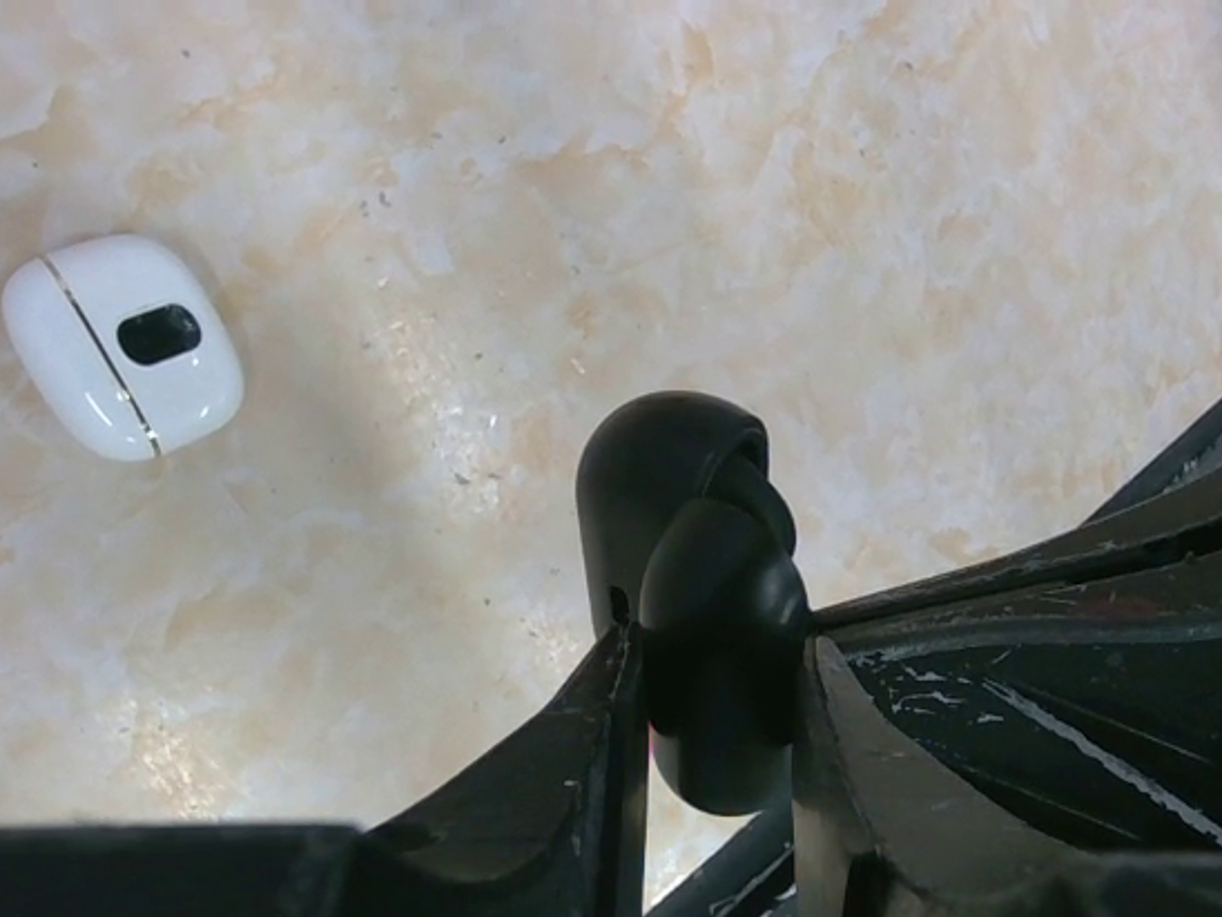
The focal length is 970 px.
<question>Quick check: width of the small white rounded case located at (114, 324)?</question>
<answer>4 cm</answer>
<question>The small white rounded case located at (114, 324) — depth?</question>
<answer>23 cm</answer>
